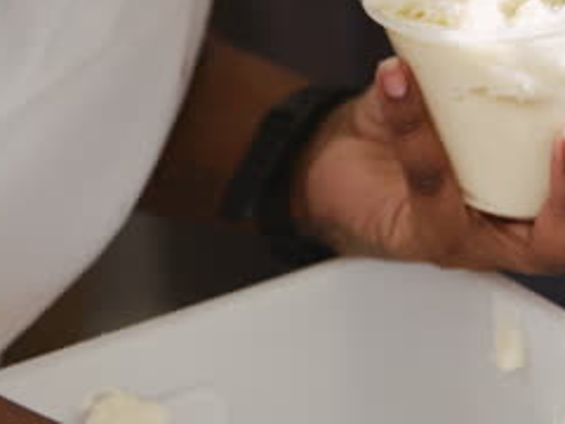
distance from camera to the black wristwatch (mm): 848
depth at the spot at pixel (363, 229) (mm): 806
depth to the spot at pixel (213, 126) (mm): 892
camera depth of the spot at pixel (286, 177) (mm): 848
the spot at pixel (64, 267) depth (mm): 813
